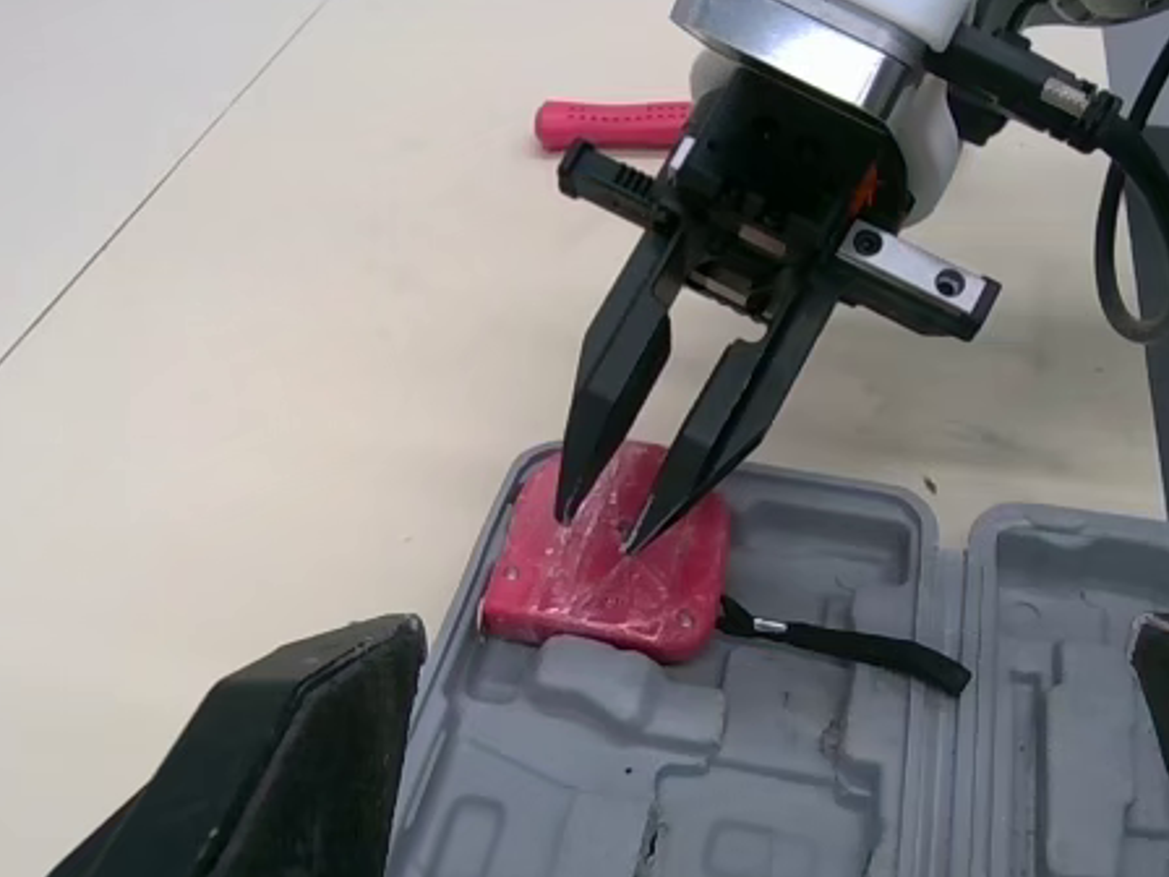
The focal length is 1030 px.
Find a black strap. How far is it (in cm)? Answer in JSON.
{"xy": [901, 656], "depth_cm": 24.7}
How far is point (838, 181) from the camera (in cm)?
21.0
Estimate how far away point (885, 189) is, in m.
0.222
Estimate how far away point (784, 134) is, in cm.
21.1
